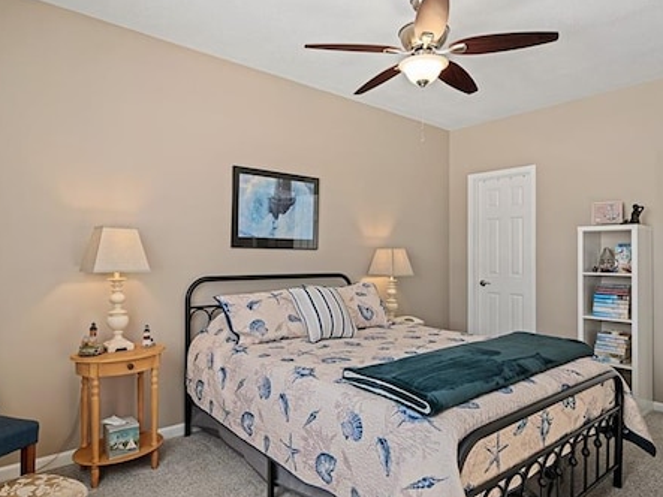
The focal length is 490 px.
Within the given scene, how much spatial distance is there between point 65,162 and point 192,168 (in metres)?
0.85

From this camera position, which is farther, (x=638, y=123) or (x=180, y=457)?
(x=638, y=123)

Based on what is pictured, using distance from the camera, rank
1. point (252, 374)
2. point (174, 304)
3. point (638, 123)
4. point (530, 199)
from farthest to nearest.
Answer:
point (530, 199), point (638, 123), point (174, 304), point (252, 374)

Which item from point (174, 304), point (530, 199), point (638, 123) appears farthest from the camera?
point (530, 199)

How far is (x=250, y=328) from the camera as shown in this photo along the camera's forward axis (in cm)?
326

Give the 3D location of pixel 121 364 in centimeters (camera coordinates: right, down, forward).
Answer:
(-121, 67, 288)

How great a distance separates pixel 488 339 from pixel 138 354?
215 centimetres

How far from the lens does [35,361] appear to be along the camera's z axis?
295cm

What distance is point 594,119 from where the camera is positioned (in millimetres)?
4538

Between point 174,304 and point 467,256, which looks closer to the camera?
point 174,304

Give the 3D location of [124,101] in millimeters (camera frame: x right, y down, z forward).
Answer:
(-1380, -988, 3310)

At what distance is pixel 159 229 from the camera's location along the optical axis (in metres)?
3.47

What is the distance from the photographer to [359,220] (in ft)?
15.7

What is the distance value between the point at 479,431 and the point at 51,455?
102 inches

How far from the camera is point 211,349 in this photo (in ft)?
10.6

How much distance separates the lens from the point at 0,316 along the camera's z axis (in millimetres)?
2839

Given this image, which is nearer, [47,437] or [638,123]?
[47,437]

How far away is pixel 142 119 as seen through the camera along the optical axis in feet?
11.1

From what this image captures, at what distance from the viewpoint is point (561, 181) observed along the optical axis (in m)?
4.80

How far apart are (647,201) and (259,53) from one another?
348cm

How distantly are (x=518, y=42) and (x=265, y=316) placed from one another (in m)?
2.24

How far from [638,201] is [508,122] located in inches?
61.7

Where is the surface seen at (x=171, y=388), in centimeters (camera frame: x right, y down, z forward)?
(-114, 100, 356)
